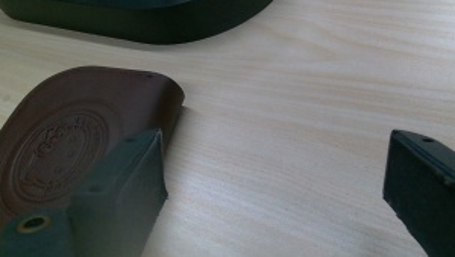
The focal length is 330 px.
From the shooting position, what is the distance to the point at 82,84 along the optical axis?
0.586 ft

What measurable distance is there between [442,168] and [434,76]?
0.362ft

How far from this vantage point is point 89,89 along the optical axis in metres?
0.174

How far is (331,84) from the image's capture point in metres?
0.174

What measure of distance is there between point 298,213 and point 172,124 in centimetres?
7.7

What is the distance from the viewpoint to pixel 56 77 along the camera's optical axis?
18.7 centimetres

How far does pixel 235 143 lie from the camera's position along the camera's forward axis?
0.167 m

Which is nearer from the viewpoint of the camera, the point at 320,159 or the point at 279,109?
the point at 320,159

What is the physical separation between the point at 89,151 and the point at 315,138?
0.104 m

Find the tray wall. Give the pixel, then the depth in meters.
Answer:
(153, 18), 0.209 meters

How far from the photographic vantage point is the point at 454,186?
0.221ft

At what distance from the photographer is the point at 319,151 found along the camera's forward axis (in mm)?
153

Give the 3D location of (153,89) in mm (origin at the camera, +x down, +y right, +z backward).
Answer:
(-19, -36, -166)

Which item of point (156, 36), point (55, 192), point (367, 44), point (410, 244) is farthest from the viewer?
point (156, 36)

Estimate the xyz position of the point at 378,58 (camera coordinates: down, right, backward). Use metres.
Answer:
(-0.039, 0.083, -0.176)

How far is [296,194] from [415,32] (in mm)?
118

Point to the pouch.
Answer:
(53, 151)

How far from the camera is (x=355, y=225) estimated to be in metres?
0.130
